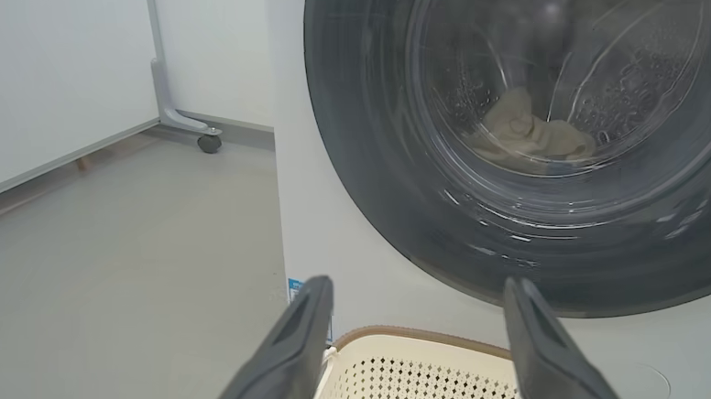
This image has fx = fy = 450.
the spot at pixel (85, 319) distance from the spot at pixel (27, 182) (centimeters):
58
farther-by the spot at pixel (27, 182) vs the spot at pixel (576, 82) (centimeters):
73
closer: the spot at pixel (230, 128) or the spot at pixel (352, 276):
spot at pixel (352, 276)
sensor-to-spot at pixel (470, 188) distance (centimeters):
49
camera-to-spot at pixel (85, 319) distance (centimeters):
77
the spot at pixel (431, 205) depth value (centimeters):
47
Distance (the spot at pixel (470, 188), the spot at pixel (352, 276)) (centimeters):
21
